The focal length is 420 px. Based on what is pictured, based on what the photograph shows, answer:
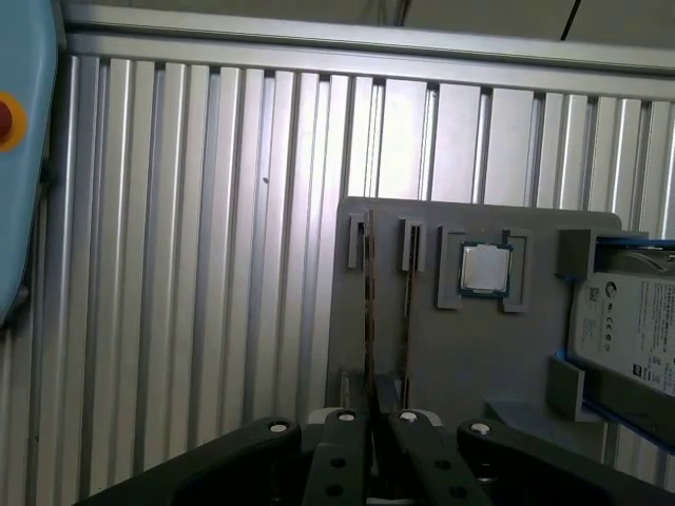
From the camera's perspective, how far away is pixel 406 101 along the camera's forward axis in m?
0.299

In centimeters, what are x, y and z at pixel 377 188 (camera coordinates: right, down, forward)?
(2.8, -5.0, 30.1)

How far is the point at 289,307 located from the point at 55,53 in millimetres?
225

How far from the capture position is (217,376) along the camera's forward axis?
0.305 metres

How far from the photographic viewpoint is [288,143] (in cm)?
30.0

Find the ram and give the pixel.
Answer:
[369,300]

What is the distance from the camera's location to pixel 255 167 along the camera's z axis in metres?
0.300

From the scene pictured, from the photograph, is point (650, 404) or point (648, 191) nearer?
point (650, 404)

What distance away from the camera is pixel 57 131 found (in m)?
0.297

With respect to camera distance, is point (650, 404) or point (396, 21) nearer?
point (650, 404)

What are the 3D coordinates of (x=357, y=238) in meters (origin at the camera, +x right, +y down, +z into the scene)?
(0.013, -0.013, 0.292)

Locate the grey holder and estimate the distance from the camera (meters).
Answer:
(527, 359), 0.300 meters

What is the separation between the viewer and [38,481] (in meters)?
0.307

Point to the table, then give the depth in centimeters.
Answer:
(191, 265), 30.1 centimeters

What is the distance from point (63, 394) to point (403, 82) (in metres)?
0.339

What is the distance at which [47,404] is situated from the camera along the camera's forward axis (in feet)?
0.999

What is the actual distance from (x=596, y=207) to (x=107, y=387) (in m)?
0.383

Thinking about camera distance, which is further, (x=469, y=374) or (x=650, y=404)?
(x=469, y=374)

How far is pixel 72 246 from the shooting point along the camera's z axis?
300mm

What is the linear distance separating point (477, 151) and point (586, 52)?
0.347 ft
